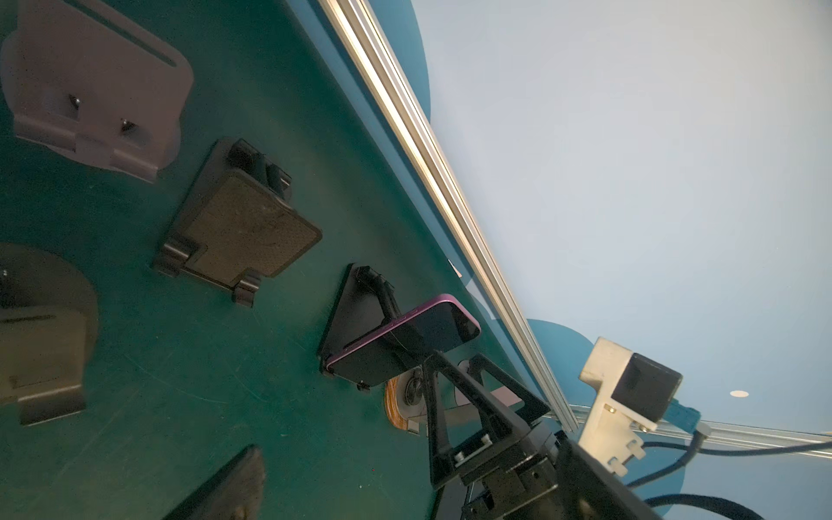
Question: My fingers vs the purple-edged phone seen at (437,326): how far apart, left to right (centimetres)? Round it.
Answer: Right by 3 cm

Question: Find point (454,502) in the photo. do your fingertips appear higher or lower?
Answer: Higher

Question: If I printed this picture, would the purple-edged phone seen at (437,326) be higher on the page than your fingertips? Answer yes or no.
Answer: Yes

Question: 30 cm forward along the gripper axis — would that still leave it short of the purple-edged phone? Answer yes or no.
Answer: No

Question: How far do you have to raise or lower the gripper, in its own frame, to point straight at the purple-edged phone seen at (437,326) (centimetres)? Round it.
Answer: Down by 6 cm

